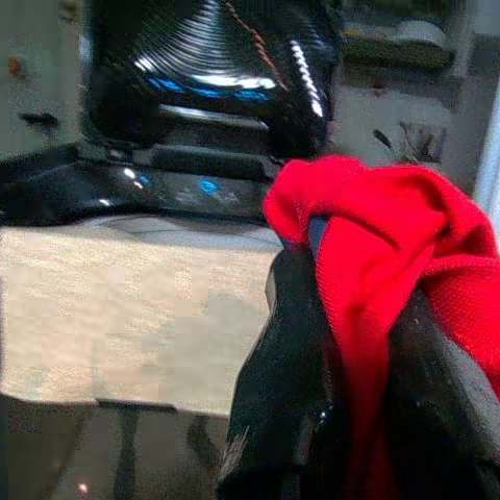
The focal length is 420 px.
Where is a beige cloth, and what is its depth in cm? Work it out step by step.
Position in the image: (113, 317)
Edge pixels: (123, 401), (135, 241)
Apparent size = sqrt((135 - 123)**2 + (401 - 241)**2) = 160 px
True size ~ 17.8 cm
Depth = focal length * true size / apparent size = 420 * 17.8 / 160 = 46.7 cm
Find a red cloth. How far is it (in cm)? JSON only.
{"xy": [404, 229], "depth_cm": 7.5}
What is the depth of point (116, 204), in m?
0.80
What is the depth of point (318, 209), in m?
0.08
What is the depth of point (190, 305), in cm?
44.7
